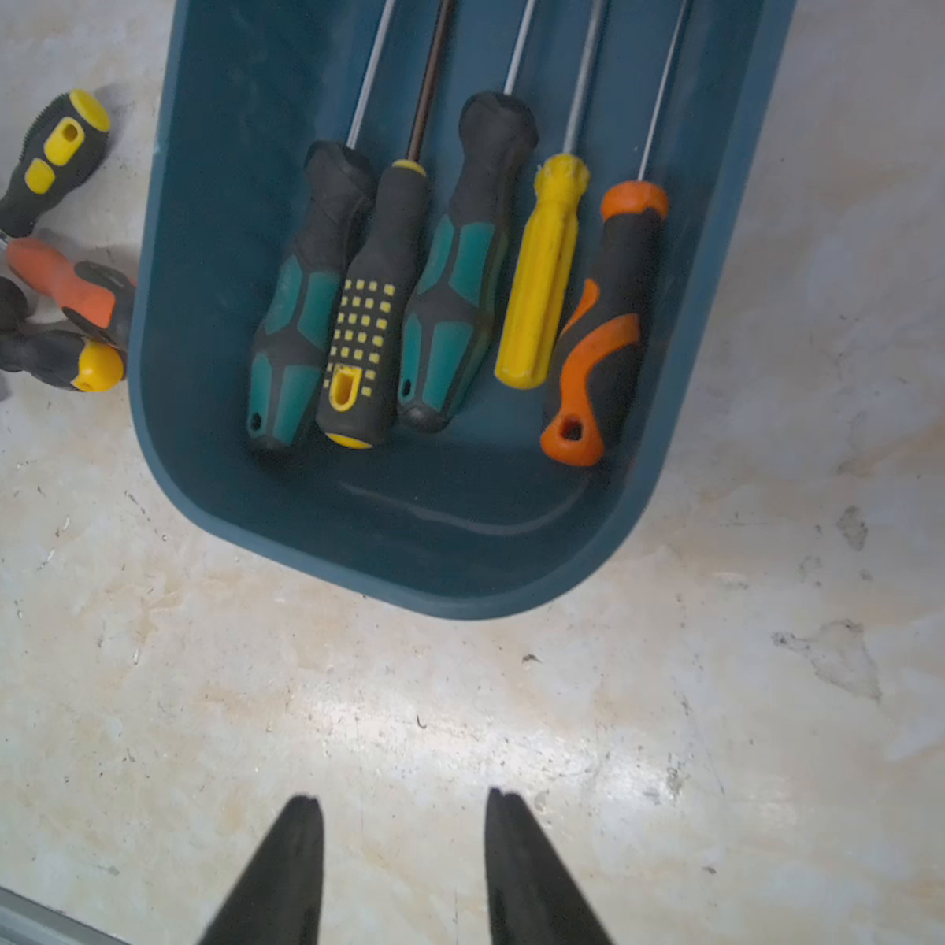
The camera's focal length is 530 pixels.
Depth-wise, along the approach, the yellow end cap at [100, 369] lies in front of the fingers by 18.1 centimeters.
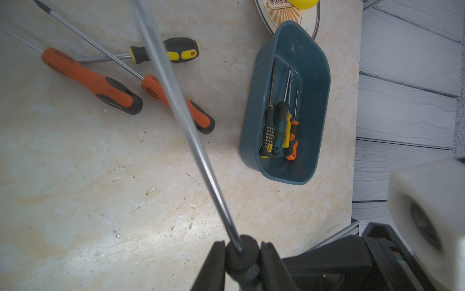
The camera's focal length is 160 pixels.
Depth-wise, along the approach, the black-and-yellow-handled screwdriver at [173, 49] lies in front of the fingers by 17.3 centimeters.
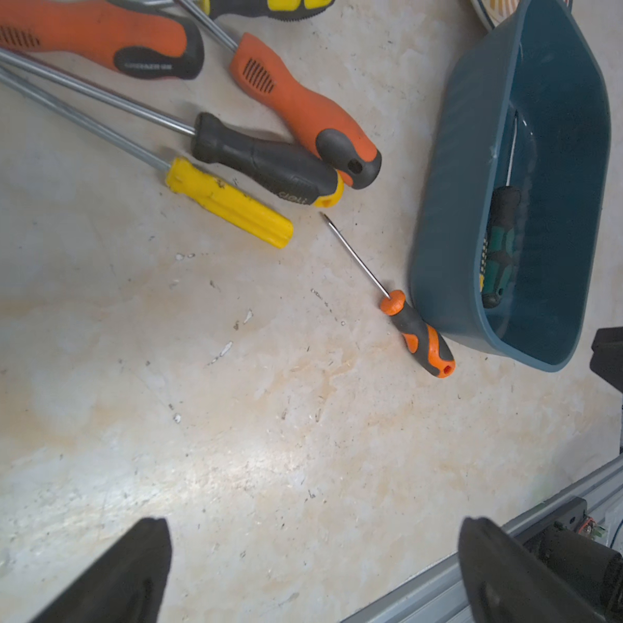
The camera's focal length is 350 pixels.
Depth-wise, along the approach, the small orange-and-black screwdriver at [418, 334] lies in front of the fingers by 16.0 centimeters.
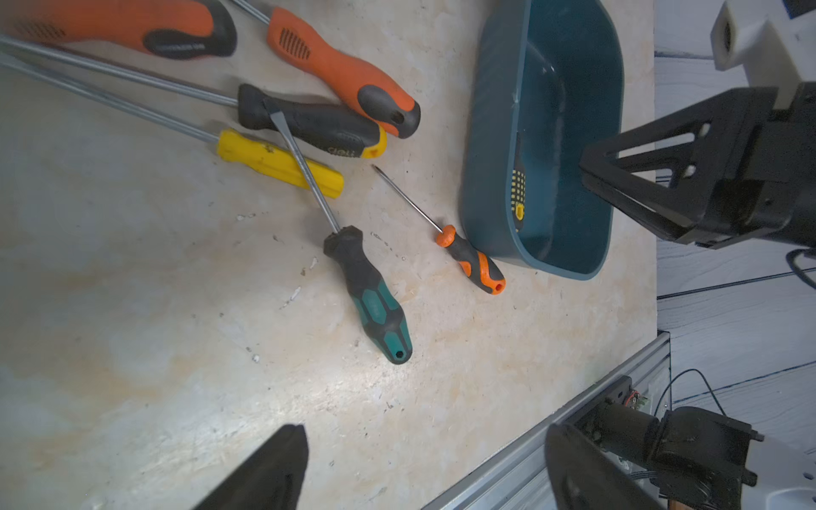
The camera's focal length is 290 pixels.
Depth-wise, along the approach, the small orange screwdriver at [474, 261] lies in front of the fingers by 15.7 centimeters.
